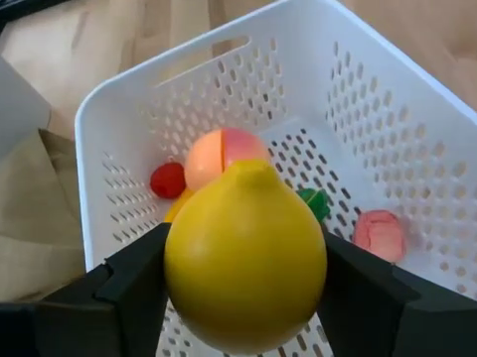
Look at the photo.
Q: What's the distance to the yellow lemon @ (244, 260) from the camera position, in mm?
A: 72 millimetres
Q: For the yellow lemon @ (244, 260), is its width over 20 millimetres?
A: yes
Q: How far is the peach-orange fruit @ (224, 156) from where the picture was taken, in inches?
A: 7.7 inches
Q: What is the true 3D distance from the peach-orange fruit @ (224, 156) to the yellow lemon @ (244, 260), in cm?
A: 12.8 centimetres
